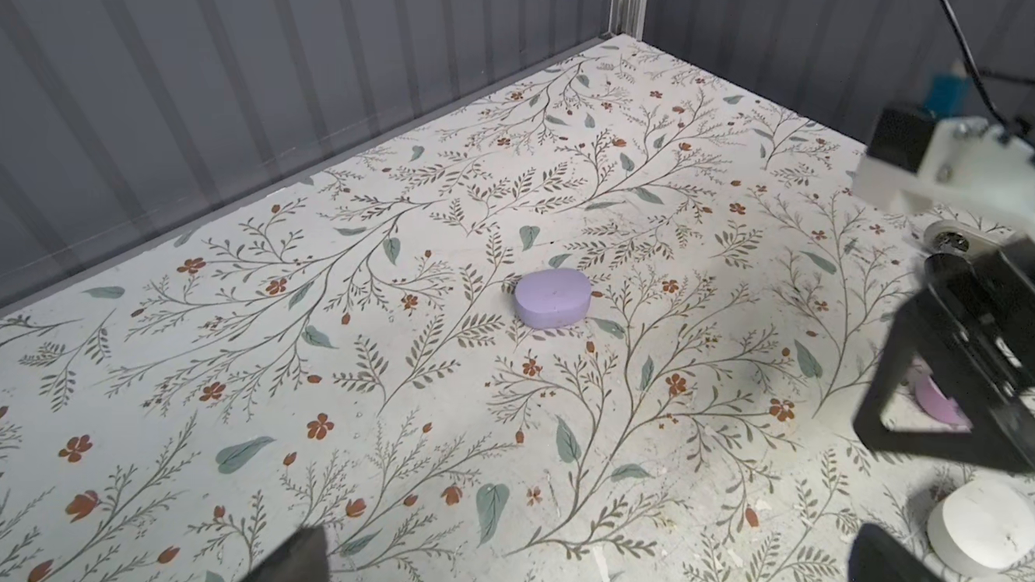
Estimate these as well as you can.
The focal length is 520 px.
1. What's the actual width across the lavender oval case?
2.2 inches
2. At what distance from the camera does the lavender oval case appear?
15.8 inches
